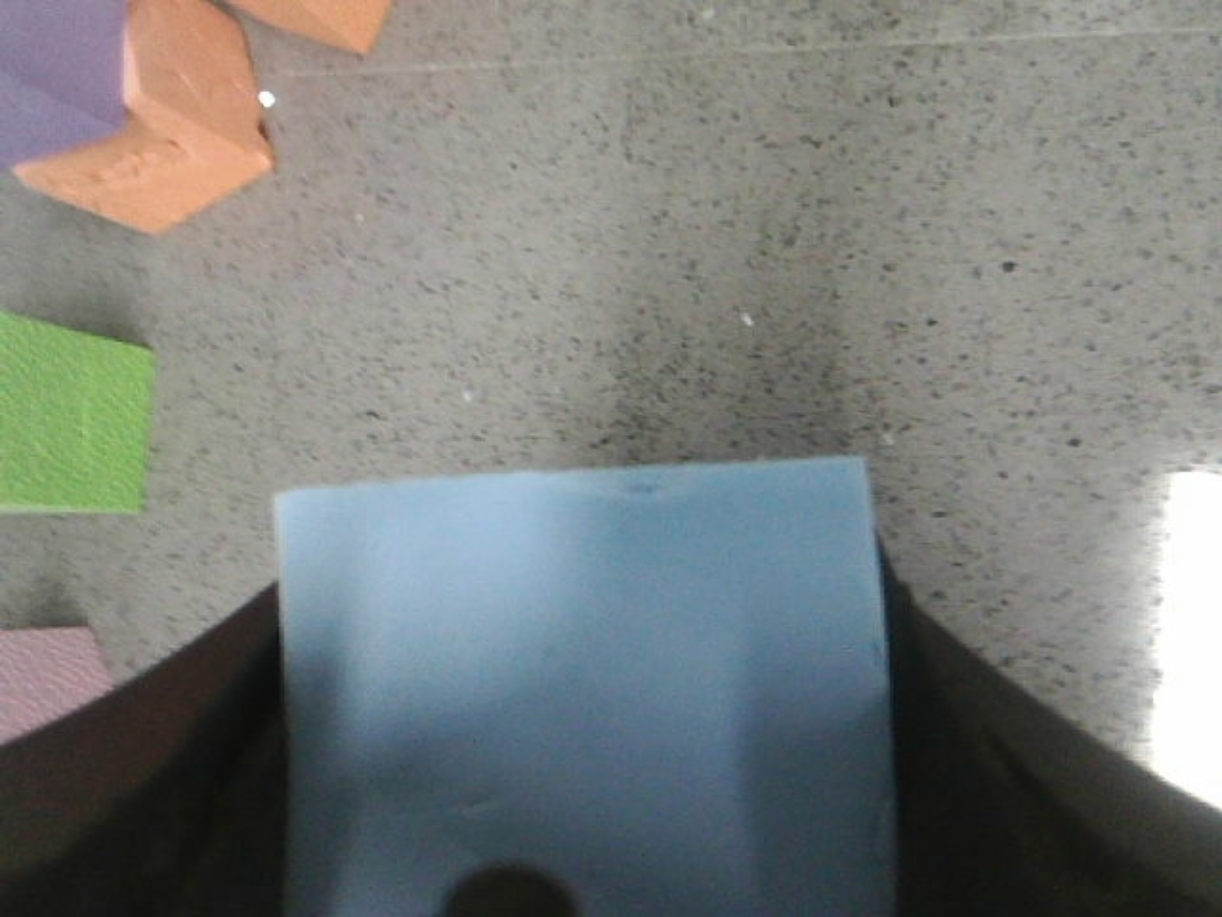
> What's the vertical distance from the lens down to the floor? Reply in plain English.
The lens's height over the floor is 0.253 m.
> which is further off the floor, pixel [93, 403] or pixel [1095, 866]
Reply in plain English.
Of pixel [93, 403] and pixel [1095, 866], pixel [1095, 866] is higher.
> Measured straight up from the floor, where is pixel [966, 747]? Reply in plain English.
Pixel [966, 747] is 0.161 m above the floor.
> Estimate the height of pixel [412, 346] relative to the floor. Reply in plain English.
Pixel [412, 346] is 0.000 m above the floor.
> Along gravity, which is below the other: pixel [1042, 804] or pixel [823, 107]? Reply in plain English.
The one that's lower is pixel [823, 107].
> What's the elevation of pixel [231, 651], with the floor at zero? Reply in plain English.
Measured up from the floor, pixel [231, 651] is at 0.183 m.
